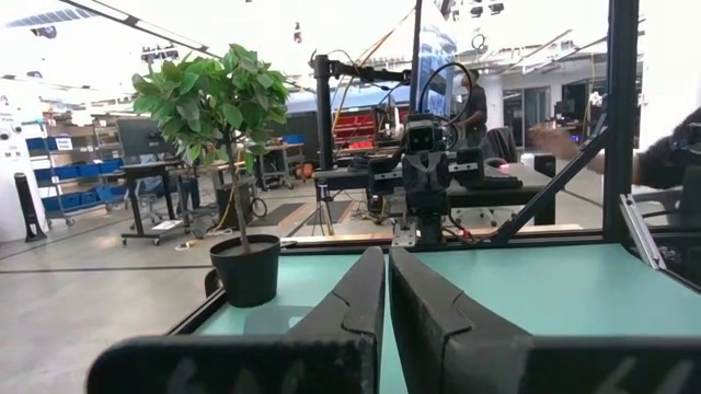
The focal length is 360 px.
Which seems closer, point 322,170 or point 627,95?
point 627,95

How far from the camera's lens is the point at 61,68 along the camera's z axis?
4.916 m

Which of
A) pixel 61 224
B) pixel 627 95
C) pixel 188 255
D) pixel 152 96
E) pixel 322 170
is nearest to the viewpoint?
pixel 152 96

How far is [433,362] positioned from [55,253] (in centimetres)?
578.6

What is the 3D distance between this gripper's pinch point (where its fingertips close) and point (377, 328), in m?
0.047

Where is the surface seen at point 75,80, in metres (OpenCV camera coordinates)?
(-3.982, -1.715, 5.018)

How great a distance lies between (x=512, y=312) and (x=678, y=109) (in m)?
4.139

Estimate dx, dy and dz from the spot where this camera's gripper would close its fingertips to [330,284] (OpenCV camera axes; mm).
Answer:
(-54, 137, 552)

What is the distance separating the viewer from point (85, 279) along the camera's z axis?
3478 mm

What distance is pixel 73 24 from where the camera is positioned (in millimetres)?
4819

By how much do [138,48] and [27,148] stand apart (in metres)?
2.092

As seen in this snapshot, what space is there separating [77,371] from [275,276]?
2220mm

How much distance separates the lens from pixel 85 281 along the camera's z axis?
11.197ft

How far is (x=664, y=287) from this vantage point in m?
0.536

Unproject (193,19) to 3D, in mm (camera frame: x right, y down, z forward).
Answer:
(-1934, -2185, 4242)

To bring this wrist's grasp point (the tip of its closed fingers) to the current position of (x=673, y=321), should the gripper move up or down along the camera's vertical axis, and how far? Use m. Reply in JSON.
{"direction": "down", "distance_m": 0.135}

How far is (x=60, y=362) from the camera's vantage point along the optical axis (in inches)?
84.73

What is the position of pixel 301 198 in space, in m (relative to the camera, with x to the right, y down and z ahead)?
(-0.891, -0.031, 6.089)

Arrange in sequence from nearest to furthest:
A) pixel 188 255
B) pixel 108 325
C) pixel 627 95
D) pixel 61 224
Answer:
pixel 627 95 < pixel 108 325 < pixel 188 255 < pixel 61 224

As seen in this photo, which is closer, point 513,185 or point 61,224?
point 513,185

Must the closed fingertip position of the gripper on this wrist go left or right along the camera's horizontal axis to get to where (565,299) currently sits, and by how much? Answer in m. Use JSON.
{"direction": "right", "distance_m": 0.305}

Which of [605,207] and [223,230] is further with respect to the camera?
[223,230]

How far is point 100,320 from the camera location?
2648 millimetres

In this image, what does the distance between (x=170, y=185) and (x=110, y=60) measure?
6.784 ft

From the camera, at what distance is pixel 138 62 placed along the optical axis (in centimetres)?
517.9

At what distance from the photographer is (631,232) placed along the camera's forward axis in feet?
2.177

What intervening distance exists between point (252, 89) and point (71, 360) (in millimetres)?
2535
